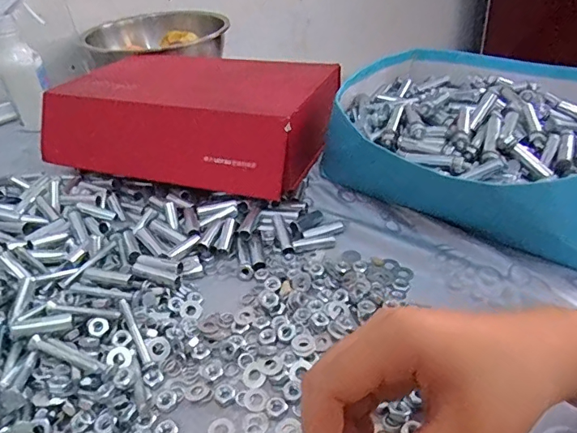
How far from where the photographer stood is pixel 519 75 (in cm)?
53.9

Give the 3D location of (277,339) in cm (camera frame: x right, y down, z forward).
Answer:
(-0.8, 8.8, 33.4)

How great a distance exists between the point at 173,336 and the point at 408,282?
187mm

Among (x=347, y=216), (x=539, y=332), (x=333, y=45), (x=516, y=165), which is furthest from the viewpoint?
(x=333, y=45)

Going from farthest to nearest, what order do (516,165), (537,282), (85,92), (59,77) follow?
1. (59,77)
2. (85,92)
3. (516,165)
4. (537,282)

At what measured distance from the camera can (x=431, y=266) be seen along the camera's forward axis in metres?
0.39

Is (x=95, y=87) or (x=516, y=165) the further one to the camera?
(x=95, y=87)

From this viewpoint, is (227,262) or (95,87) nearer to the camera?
(227,262)

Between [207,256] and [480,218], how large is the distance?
0.782 ft

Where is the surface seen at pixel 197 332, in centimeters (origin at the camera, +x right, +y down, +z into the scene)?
(-6.7, 8.5, 34.4)

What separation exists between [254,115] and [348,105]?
0.12 meters

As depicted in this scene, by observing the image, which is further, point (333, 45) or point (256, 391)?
point (333, 45)

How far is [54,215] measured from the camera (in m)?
0.46

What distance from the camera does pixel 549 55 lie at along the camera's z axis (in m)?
2.15

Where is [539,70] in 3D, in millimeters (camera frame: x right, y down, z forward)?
(285, -165, 532)

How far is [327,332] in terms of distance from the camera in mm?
331

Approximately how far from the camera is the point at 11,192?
20.24 inches

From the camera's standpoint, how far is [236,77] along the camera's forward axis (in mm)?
548

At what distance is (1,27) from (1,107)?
119 mm

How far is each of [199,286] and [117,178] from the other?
201 millimetres

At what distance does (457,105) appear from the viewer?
1.528 feet

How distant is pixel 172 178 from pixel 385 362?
35.9cm

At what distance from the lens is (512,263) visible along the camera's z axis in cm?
37.2
